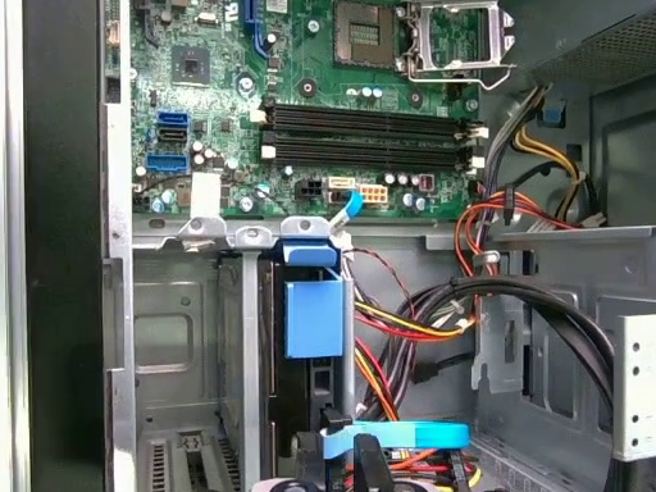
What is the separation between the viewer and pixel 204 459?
0.264 meters

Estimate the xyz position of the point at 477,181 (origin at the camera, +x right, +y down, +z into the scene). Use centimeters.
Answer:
(10.1, -4.4, 34.8)

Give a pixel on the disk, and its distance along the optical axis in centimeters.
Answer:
[313,318], 17.1 centimeters

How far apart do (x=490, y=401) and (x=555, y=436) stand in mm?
63

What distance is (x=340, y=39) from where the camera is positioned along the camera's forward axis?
1.063 ft

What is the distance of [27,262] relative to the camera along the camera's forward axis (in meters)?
0.130

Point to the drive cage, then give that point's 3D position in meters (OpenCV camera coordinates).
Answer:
(176, 332), at (-0.093, 0.053, 0.304)

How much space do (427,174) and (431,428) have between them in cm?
19.6

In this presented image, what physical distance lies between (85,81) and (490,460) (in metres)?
0.282

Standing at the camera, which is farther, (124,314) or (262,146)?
(262,146)

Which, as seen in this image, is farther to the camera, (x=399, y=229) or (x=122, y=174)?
(x=399, y=229)

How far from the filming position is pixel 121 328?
143 millimetres

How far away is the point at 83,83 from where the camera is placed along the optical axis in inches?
5.36

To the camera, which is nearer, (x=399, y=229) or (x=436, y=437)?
(x=436, y=437)

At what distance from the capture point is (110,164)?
14.3 centimetres

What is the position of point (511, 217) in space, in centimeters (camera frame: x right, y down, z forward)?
(11.4, -1.8, 32.0)

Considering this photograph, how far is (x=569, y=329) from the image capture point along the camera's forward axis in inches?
10.46

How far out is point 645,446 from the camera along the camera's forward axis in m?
0.212

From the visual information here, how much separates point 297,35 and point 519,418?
0.910ft
